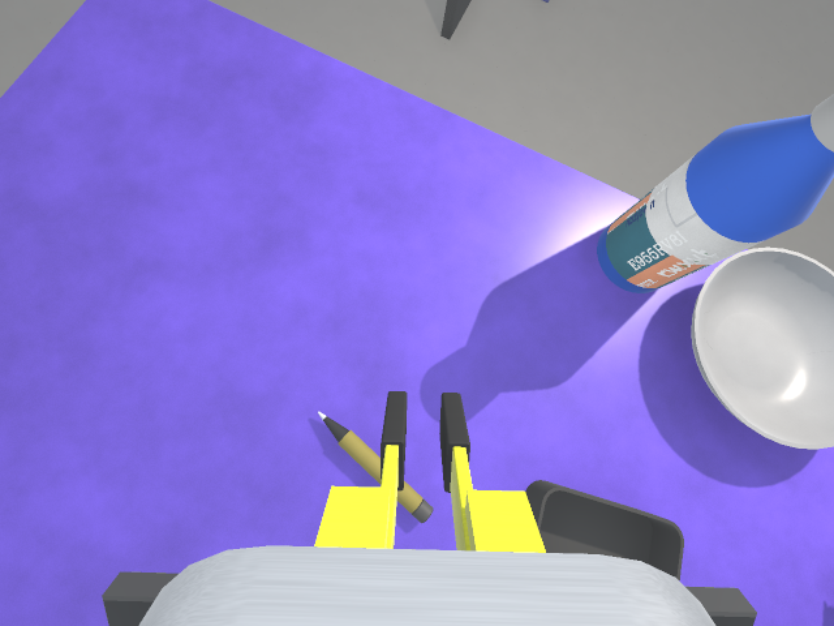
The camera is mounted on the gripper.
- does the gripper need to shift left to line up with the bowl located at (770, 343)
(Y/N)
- N.
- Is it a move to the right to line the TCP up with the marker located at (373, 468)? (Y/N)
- N.
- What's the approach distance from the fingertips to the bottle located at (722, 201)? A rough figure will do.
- About 10 centimetres.
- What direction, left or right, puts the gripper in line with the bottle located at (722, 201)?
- Right.
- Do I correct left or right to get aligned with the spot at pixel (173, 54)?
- Left.
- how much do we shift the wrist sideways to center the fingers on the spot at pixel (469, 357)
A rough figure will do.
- 4 centimetres to the right.
